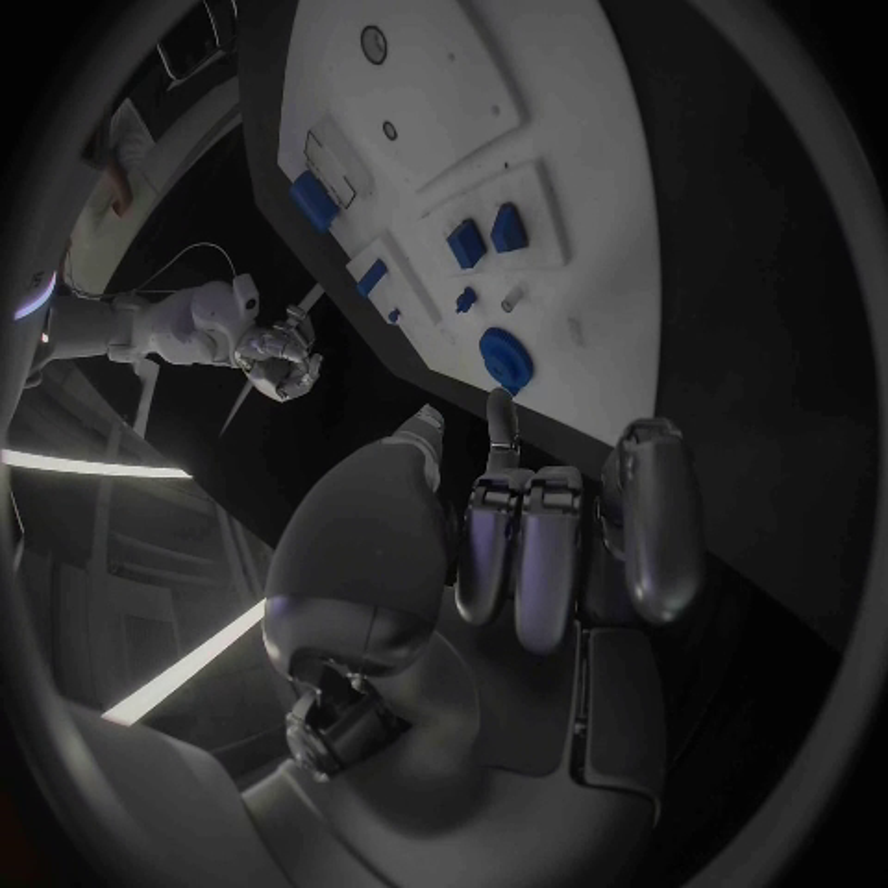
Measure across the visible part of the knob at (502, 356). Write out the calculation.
Actual size: about 5.4 cm
Edge pixels: (483, 337), (529, 382)
Size in the image = sqrt((529 - 483)^2 + (382 - 337)^2) = 64 px
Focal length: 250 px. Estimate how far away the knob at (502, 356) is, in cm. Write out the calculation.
Depth = focal length * actual size / size in the image = 250 * 5.4 / 64 = 21.1 cm
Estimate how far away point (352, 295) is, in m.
0.445
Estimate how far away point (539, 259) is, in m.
0.124
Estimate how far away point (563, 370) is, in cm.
19.0
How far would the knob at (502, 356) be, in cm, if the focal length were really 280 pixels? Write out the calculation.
Depth = focal length * actual size / size in the image = 280 * 5.4 / 64 = 23.6 cm
